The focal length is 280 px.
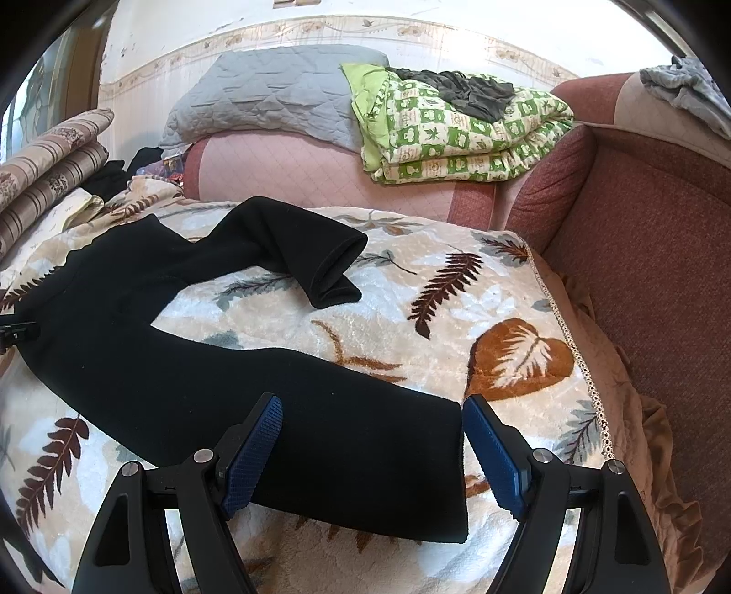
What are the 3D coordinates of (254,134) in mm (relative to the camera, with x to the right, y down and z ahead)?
(-270, -452, 526)

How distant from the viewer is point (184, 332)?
0.754 feet

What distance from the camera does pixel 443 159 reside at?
46.2cm

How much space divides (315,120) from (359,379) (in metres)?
0.56

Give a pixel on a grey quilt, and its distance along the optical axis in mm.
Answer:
[273, 95], 450 mm

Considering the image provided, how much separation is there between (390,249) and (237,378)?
0.28 meters

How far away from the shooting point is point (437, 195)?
0.53 meters

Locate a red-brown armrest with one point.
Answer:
(640, 283)

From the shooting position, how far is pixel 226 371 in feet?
0.61

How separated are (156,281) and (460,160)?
0.55 metres

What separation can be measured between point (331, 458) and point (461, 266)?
1.116ft

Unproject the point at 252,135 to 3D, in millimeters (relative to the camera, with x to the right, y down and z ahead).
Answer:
(-275, -451, 527)

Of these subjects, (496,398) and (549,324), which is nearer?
(496,398)

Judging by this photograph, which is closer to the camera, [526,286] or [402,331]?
[402,331]

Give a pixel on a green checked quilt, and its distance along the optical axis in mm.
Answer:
(457, 136), 409 mm

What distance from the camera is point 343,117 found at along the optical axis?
47.6 cm

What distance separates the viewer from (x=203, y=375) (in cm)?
18.3

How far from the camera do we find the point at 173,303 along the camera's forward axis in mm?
260

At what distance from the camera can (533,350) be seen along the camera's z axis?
272 mm
